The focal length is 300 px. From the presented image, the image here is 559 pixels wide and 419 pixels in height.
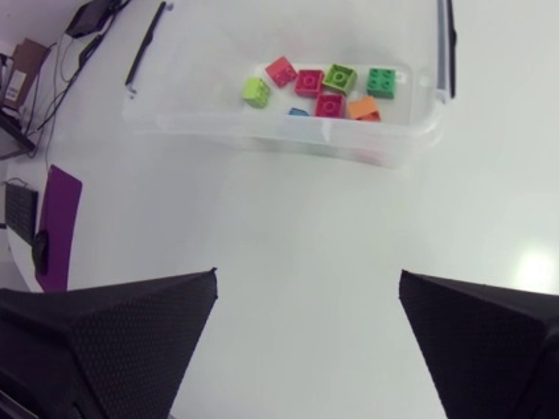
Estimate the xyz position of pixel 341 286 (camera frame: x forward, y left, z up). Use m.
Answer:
(0.331, -0.070, -0.088)

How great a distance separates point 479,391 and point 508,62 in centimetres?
40.0

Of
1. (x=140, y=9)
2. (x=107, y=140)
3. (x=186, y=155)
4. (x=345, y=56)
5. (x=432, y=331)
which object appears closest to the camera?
(x=432, y=331)

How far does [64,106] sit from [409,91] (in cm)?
91.1

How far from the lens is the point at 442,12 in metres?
0.15

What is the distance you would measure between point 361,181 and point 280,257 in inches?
5.20

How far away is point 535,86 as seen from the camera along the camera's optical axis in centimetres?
25.0

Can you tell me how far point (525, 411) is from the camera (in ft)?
0.10

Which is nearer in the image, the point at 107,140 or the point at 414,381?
the point at 414,381

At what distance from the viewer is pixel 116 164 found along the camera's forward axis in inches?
20.58

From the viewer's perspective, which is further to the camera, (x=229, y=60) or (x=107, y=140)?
(x=107, y=140)

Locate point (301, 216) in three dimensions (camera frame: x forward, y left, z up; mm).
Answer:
(359, -27, -8)

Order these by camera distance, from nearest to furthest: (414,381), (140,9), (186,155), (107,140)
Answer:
(414,381) → (186,155) → (107,140) → (140,9)

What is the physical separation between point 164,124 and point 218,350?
0.31 m

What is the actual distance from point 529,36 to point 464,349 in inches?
17.49

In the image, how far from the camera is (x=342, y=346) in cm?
32.1

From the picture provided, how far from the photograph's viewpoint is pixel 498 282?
0.844 ft

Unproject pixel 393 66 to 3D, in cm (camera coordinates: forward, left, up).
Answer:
(33.1, -14.1, 18.2)

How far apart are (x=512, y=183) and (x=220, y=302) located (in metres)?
0.40

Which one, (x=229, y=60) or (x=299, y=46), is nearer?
(x=299, y=46)

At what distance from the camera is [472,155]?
0.28 m

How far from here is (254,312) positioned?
0.37 metres

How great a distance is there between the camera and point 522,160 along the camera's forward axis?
257mm
